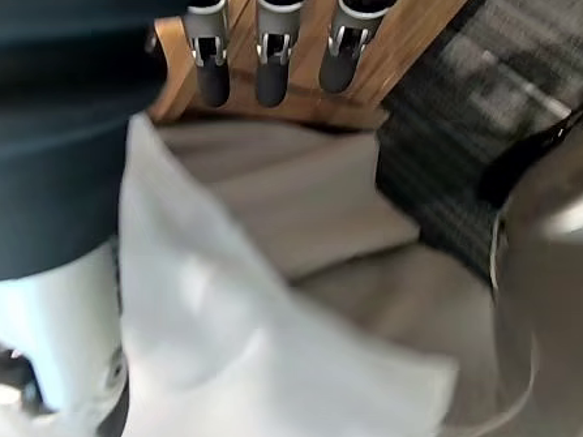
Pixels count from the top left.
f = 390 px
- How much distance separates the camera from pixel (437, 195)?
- 0.704 metres
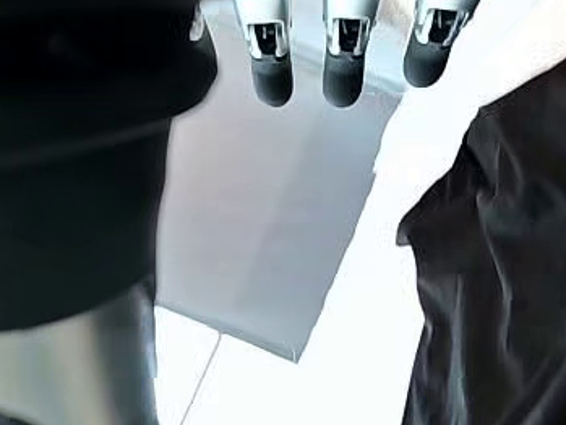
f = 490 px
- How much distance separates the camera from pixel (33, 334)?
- 0.062 metres
